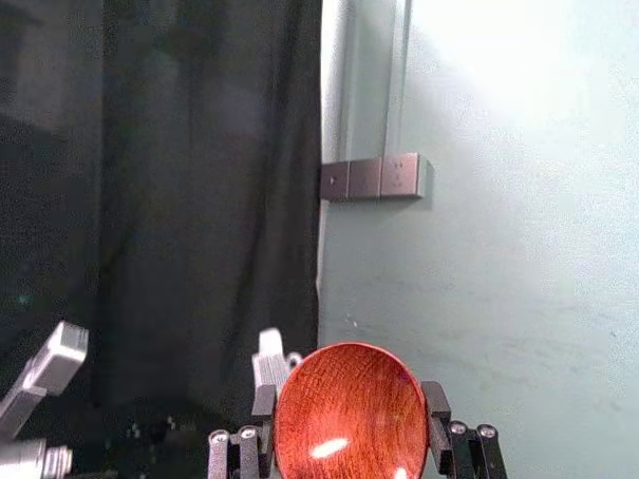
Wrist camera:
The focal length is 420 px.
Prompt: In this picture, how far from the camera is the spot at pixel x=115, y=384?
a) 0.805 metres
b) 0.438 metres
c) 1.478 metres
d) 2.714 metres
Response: a)

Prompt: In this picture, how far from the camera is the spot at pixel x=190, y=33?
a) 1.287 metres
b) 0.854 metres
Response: b)

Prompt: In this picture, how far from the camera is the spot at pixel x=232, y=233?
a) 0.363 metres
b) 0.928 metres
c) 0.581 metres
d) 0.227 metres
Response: b)

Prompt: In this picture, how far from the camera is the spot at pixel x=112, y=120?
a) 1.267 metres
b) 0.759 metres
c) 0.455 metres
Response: b)

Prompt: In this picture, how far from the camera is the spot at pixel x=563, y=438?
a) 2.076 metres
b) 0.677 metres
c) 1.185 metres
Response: b)

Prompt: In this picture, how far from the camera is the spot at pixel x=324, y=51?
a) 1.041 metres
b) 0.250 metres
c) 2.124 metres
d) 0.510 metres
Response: a)

